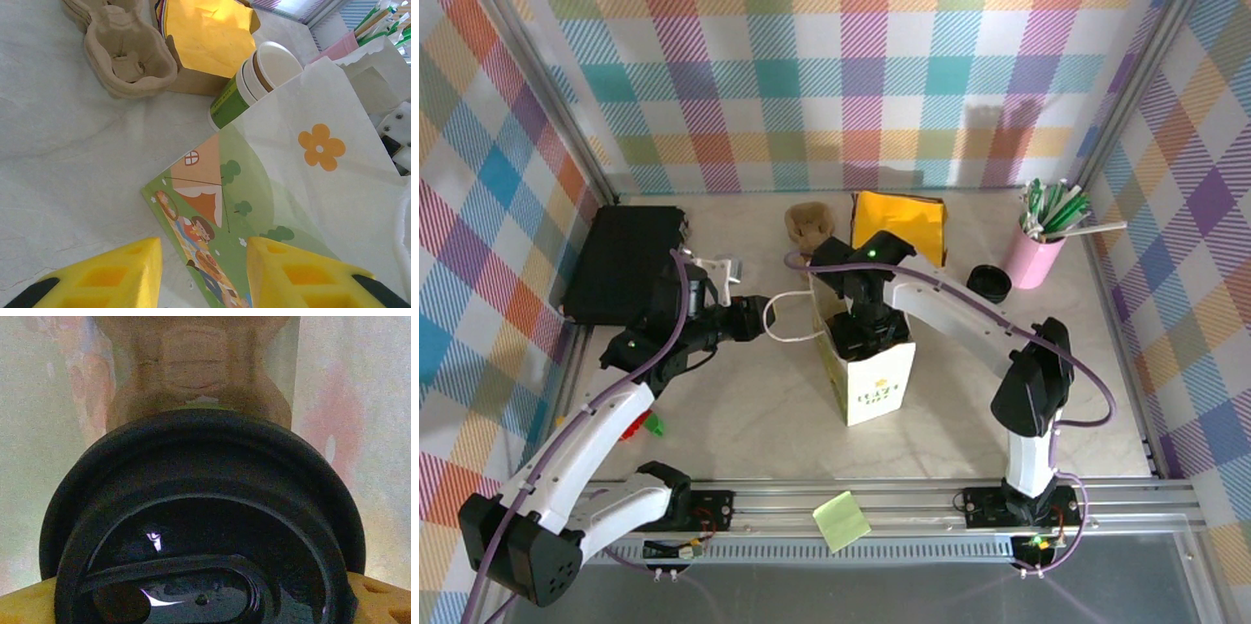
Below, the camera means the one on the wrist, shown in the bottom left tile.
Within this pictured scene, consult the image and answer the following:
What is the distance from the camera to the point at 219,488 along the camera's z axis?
6.9cm

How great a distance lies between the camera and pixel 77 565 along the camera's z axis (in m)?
0.07

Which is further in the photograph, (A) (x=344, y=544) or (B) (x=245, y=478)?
(A) (x=344, y=544)

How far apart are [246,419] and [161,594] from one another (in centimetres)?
4.6

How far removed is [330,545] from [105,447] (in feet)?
0.18

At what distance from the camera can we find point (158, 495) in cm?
6.9

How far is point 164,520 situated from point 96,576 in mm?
20

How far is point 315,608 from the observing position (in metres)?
0.08

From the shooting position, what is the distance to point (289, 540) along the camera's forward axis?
2.97 inches

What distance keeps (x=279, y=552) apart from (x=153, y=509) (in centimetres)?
3.0

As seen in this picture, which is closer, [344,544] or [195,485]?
[195,485]

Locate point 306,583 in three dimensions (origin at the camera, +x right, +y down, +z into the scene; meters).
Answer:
(0.023, 0.026, 0.078)

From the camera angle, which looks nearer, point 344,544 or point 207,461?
point 207,461

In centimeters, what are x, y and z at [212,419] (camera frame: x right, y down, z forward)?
(0.2, -1.2, 7.9)

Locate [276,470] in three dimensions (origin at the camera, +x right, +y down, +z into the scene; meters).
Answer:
(0.017, 0.000, 0.080)

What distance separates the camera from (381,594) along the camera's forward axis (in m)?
0.08

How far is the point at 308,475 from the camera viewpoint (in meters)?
0.09

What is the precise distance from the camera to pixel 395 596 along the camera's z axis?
76 millimetres

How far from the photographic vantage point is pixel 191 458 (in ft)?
0.25
